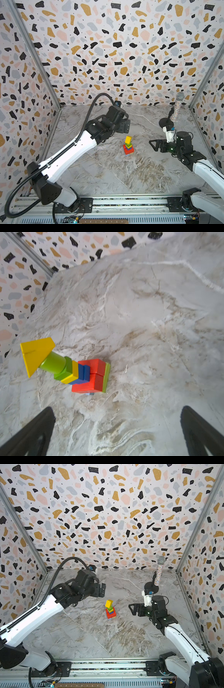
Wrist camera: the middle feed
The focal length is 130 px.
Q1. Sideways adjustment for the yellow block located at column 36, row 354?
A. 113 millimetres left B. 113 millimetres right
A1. A

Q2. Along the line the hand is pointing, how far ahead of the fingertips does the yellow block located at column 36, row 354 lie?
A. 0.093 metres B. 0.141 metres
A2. A

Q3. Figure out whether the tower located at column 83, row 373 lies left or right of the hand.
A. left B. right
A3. A

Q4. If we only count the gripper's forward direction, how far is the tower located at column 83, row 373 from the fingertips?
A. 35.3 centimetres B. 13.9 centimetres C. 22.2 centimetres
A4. B

